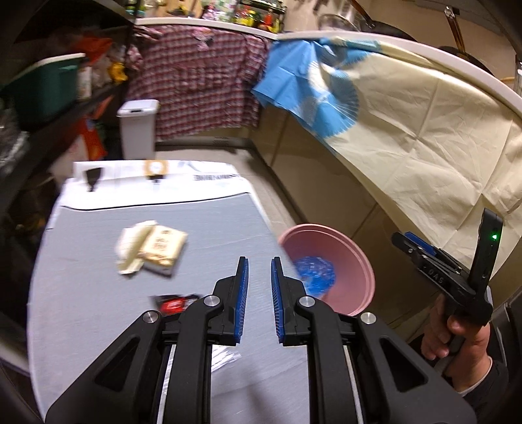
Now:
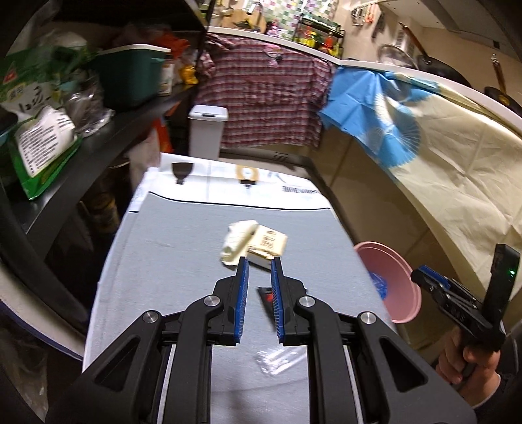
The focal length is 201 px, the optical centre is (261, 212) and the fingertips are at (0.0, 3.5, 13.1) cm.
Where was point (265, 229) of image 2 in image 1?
[161, 229]
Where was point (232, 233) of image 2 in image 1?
[124, 239]
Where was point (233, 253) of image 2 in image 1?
[126, 260]
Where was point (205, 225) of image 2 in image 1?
[108, 232]
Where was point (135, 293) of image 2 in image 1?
[50, 311]
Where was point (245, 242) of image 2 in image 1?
[138, 247]
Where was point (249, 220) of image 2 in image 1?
[147, 221]
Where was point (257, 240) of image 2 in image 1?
[148, 244]
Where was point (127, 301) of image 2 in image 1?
[45, 320]
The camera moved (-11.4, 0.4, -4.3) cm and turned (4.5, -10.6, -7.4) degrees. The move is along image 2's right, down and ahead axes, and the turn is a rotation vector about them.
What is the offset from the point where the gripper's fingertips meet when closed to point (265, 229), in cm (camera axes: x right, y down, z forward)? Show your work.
Match in image 1: (161, 229)
Lens distortion: too large to triangulate
Estimated depth ≈ 35.8 cm
Right of the camera = (x − centre x) × depth / focal length = (265 − 261) × 35.8 / 201 = 0.7 cm
Down from the camera = (y − centre y) × depth / focal length = (229 − 212) × 35.8 / 201 = 3.0 cm
Offset = (right, down, depth) − fingertips = (0.7, 3.0, 35.8) − (0.0, 3.5, 13.1) = (0.7, -0.5, 22.7) cm
Between the fingers? no
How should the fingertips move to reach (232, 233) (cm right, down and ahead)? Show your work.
Match in image 1: (124, 239)
Lens distortion: too large to triangulate
Estimated depth ≈ 31.5 cm
Right of the camera = (x − centre x) × depth / focal length = (232 − 261) × 31.5 / 201 = -4.5 cm
Down from the camera = (y − centre y) × depth / focal length = (233 − 212) × 31.5 / 201 = 3.3 cm
Offset = (right, down, depth) − fingertips = (-4.5, 3.3, 31.5) − (0.0, 3.5, 13.1) = (-4.5, -0.2, 18.4) cm
Between the fingers? no
